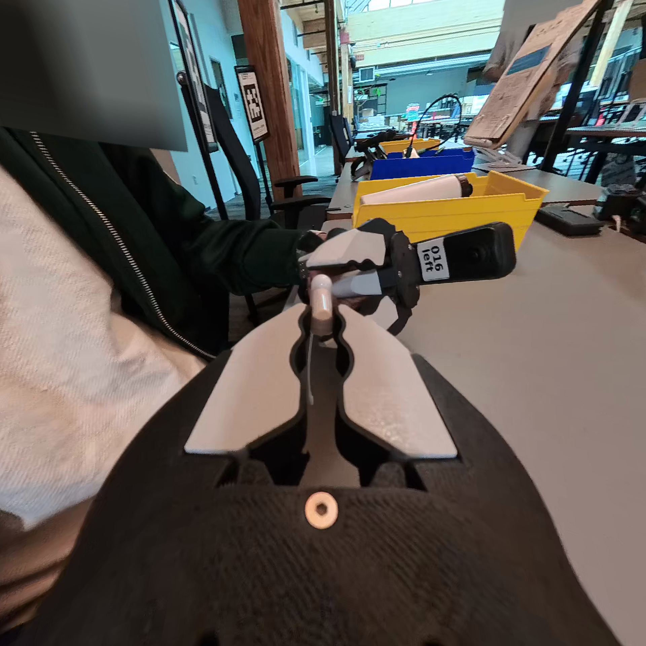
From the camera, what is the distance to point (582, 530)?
0.16 metres

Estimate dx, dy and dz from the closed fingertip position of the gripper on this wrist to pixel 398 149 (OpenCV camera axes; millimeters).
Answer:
(346, -786, 1096)

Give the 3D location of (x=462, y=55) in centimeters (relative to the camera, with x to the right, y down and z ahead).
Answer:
(253.2, -486.5, 492.0)

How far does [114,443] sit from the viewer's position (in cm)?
21.8

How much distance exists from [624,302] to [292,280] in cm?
42.0

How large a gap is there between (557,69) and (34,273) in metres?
2.54

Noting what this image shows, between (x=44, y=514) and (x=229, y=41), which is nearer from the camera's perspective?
(x=44, y=514)

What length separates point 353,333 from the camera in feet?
0.35

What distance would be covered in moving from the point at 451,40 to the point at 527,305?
23.023 feet

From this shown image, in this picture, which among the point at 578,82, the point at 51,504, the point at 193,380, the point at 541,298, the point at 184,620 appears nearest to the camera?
the point at 184,620

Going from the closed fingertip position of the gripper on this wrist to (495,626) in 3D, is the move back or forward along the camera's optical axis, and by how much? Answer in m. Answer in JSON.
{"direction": "back", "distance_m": 0.107}

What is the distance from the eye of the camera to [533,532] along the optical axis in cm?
5.2

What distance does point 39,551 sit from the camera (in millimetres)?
191

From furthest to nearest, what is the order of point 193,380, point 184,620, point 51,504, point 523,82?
point 523,82 → point 51,504 → point 193,380 → point 184,620

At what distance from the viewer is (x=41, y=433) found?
18.3 centimetres

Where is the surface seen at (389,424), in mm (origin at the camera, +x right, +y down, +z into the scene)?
(18, 27, 72)

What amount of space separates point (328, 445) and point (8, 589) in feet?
0.77

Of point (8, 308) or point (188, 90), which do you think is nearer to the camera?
point (8, 308)

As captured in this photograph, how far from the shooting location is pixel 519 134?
7.713 feet

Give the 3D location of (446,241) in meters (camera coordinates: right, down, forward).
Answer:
(0.111, -0.073, 0.243)

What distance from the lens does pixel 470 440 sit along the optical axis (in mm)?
68

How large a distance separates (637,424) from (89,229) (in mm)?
492

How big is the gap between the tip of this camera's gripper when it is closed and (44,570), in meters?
0.27

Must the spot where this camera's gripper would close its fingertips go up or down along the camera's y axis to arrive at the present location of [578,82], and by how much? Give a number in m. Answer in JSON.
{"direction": "up", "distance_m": 0.982}

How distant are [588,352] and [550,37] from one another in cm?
122.3

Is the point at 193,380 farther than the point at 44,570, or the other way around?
the point at 44,570

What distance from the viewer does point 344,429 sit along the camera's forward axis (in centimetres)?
7.2
